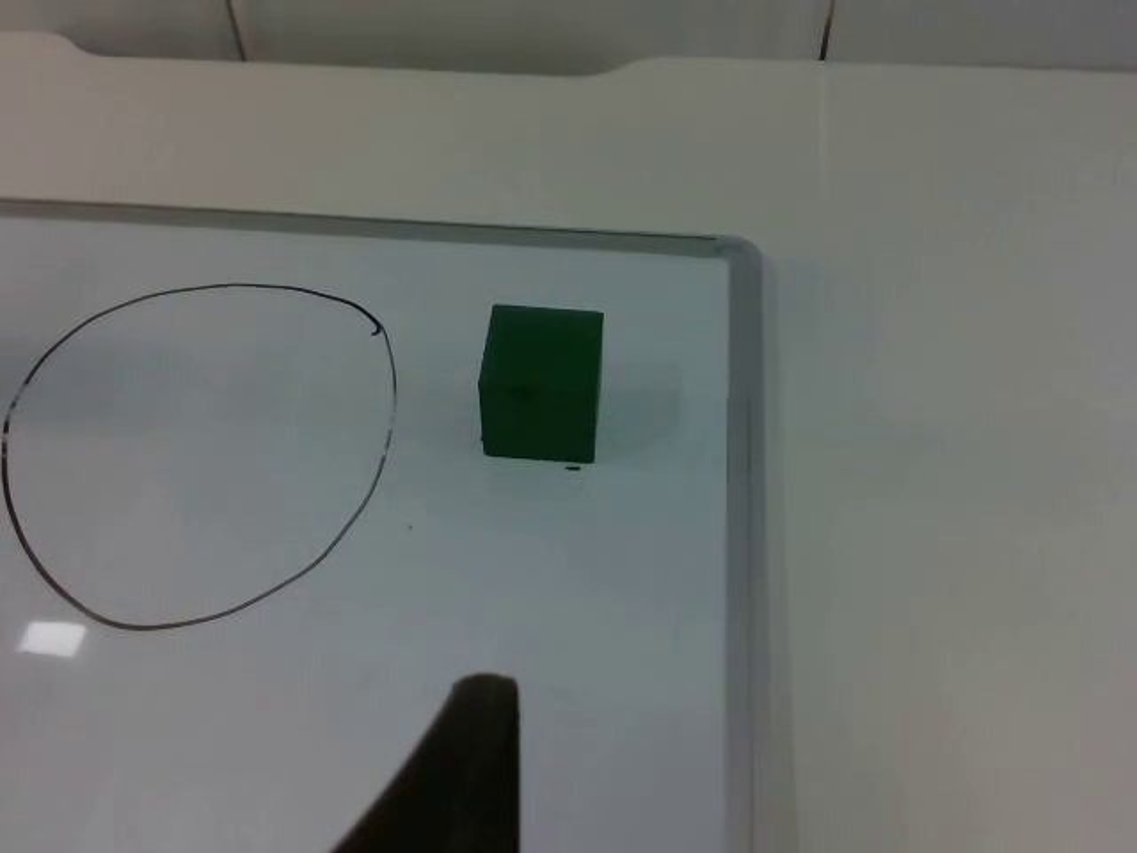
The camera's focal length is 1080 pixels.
- Can you estimate how wide the green cube at (542, 381) actually is? No need to be exact.
- 5cm.
